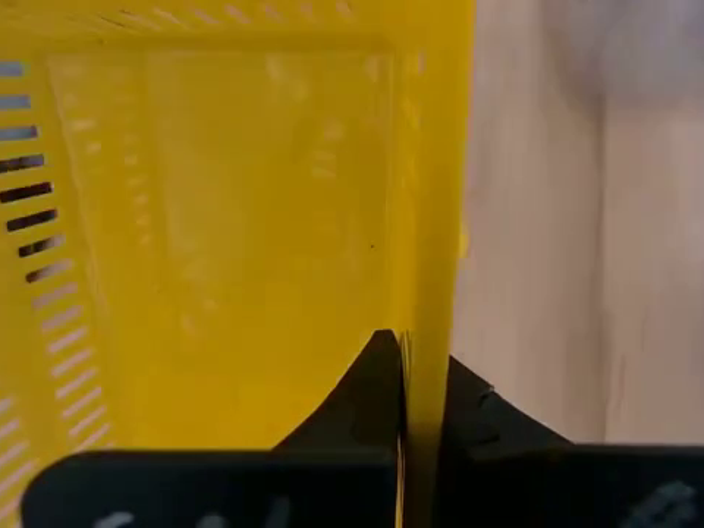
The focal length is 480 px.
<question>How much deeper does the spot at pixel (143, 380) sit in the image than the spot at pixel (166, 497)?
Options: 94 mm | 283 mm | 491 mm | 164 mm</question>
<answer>164 mm</answer>
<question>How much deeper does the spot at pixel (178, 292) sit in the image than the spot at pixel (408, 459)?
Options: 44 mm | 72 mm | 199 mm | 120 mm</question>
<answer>120 mm</answer>
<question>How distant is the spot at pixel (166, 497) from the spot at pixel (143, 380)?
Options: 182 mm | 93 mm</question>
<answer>182 mm</answer>
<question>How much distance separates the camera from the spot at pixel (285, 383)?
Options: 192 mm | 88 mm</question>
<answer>192 mm</answer>
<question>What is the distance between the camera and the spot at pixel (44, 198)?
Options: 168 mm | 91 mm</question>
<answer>168 mm</answer>
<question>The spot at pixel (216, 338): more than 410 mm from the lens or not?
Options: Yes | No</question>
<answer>No</answer>
